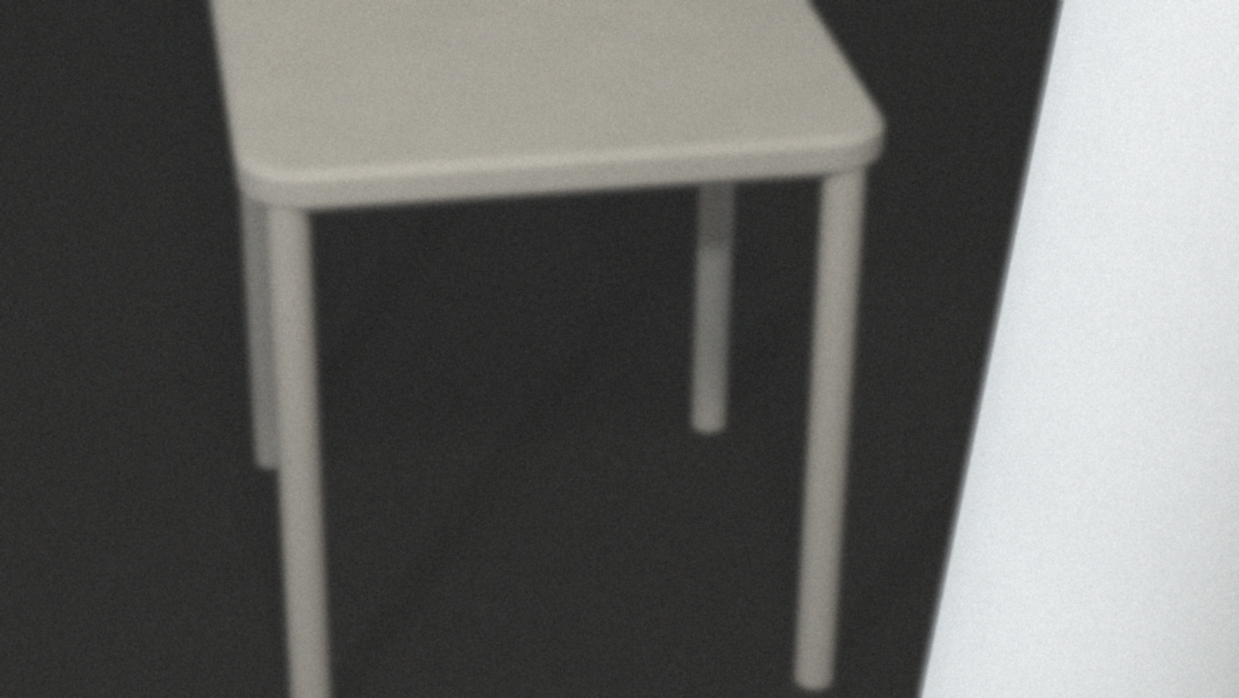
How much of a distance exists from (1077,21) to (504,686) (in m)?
1.83

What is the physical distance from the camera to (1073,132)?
29.5cm

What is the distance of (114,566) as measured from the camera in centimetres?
222.9

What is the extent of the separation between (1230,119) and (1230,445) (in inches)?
1.48

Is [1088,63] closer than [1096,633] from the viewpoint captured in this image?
Yes

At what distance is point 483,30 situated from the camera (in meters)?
2.02

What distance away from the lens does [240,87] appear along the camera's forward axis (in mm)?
1926

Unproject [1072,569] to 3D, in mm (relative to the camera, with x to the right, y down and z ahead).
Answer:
(51, 25, 312)

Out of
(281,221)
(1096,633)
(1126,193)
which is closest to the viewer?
(1126,193)

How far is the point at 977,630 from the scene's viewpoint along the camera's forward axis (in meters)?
0.33

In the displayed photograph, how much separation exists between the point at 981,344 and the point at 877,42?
702mm

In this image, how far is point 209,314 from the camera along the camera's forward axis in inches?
102.19

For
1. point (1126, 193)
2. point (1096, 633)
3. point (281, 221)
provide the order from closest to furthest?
point (1126, 193) < point (1096, 633) < point (281, 221)

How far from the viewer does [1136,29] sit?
28.2 cm

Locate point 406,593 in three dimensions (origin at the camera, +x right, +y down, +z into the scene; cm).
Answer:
(-16.8, 19.4, 220.1)

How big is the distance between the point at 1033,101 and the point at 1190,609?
2782 millimetres

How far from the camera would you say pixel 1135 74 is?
28.3cm

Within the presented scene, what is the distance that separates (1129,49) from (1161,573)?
5.9cm

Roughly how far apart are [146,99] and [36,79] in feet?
0.45

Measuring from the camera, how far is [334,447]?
2.39 m

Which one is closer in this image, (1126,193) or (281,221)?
(1126,193)

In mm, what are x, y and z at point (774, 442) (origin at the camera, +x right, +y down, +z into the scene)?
(135, 81, 2411)
